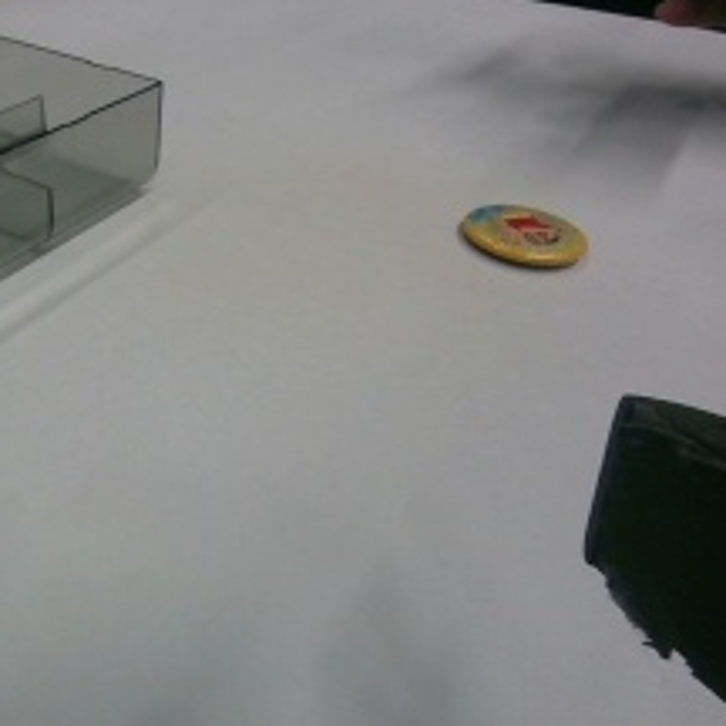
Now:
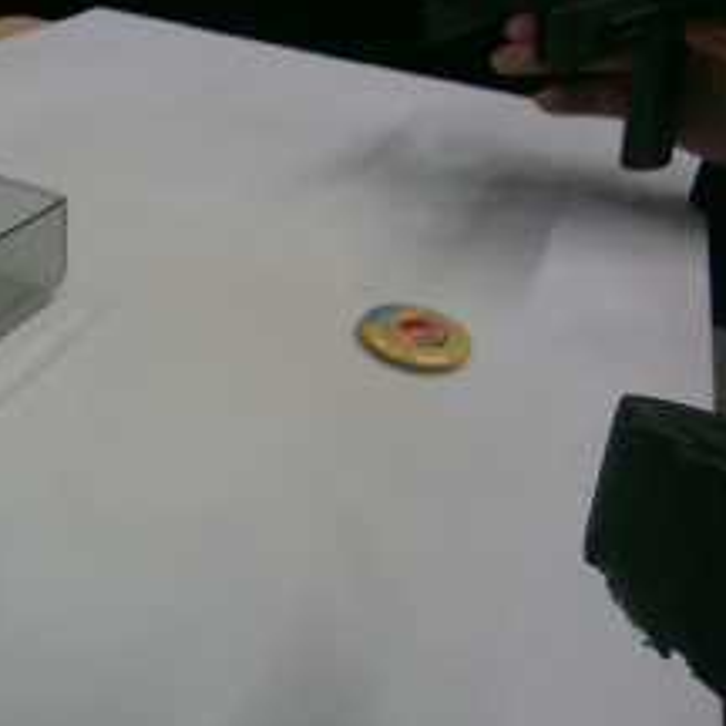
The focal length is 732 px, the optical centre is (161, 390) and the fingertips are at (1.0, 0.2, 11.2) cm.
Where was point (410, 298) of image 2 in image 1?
[520, 200]
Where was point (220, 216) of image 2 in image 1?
[319, 123]
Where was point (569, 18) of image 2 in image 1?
out of view
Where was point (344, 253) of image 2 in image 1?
[450, 158]
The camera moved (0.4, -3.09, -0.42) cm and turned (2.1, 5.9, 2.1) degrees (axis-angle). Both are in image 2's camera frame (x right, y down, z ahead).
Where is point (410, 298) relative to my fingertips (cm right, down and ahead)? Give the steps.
Match in image 1: (520, 200)
Lens distortion: small
With the camera's turn undone = (520, 200) rotated by (-2.1, -5.9, -2.1) degrees = (422, 225)
Disparity in y = 225 - 298 = -73 px
Pixels from centre = 225 - 390 = -165 px
Depth = (focal length × move down - pixels from centre × move ahead) / disparity = (732 × (-3.09) - (-165) × (-0.42)) / (-73) = (-2261.88 - 69.3) / (-73) = -2331.18 / (-73) = 31.9 cm
Right of the camera = (x - centre x) × depth / focal length = (410 - 161) × 31.9 / 732 = 10.9 cm
Down from the camera = (y - centre y) × depth / focal length = (298 - 390) × 31.9 / 732 = -4.0 cm
Offset = (right, down, depth) - fingertips = (10.9, -4.0, 31.9) - (1.0, 0.2, 11.2) = (9.9, -4.2, 20.7) cm
Would closing now pinch that exact spot? no
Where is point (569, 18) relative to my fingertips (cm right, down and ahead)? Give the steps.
Match in image 1: out of view, so can't triangulate
Estimated depth ≈ 27.8 cm
Right of the camera ≈ 15.7 cm
Down from the camera ≈ -14.3 cm
Offset = (right, down, depth) - fingertips = (15.7, -14.3, 27.8) - (1.0, 0.2, 11.2) = (14.7, -14.5, 16.6) cm
Would closing now pinch that exact spot? no
